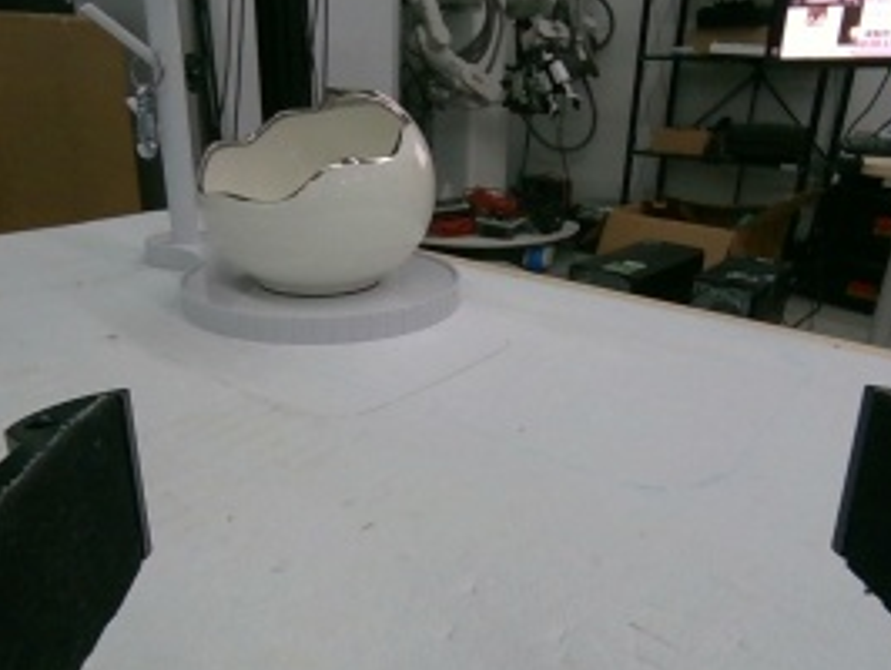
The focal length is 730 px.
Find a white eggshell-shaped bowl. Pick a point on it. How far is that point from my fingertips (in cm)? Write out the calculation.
Where the fingertips would meet: pixel (468, 430), depth ≈ 11.2 cm
White eggshell-shaped bowl: pixel (319, 189), depth ≈ 35.6 cm
Forward = object depth - fingertip depth = 35.6 - 11.2 = 24.4 cm
Right of the fingertips ≈ -5.3 cm
Down from the fingertips ≈ -10.3 cm
Distance = sqrt(forward^2 + right^2 + down^2) = sqrt(24.4^2 + (-5.3)^2 + (-10.3)^2) = 27.0 cm
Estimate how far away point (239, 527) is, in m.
0.228
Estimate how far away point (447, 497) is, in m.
0.245
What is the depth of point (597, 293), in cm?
45.5
